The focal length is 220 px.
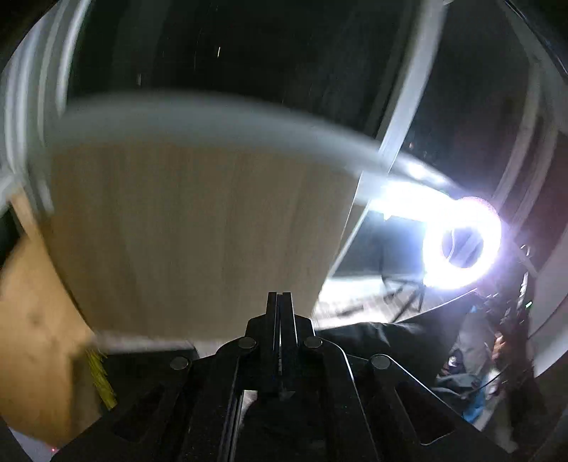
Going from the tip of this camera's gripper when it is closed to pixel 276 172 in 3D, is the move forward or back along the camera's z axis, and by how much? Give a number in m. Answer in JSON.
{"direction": "forward", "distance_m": 0.188}

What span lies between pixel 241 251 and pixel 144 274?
0.625 feet

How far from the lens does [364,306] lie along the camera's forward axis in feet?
2.130

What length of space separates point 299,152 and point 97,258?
410 mm

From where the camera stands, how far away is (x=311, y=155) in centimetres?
33.2

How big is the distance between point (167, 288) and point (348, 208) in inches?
14.56

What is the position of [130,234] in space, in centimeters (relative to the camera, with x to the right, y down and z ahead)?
(-25.0, -1.1, 30.0)

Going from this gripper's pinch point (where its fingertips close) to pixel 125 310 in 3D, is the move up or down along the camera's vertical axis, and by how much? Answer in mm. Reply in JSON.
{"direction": "down", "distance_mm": 116}

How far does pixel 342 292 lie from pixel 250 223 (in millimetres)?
453

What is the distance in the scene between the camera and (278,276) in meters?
0.414

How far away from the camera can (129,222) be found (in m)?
0.291

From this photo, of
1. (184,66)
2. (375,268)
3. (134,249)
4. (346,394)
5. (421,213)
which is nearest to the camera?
(346,394)

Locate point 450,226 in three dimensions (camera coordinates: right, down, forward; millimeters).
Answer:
(504, -41, 514)

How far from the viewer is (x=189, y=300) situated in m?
0.393

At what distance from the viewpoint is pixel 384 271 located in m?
0.711

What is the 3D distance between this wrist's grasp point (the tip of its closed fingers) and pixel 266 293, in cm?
30.6

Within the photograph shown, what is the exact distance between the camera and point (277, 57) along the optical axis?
0.259m

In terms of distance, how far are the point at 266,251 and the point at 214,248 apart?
0.088 m

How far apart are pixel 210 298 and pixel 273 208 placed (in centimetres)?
21.4

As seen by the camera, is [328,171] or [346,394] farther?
[328,171]

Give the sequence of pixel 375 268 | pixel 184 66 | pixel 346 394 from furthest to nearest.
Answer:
pixel 375 268, pixel 184 66, pixel 346 394

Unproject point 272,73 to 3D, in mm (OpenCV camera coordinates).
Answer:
(-16, -264, 273)

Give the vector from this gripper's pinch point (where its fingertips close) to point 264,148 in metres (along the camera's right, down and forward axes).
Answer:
(-0.025, -0.170, 0.170)

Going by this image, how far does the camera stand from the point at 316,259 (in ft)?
1.370

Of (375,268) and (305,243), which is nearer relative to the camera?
(305,243)

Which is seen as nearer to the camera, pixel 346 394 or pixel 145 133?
pixel 346 394

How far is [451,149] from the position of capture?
428 mm
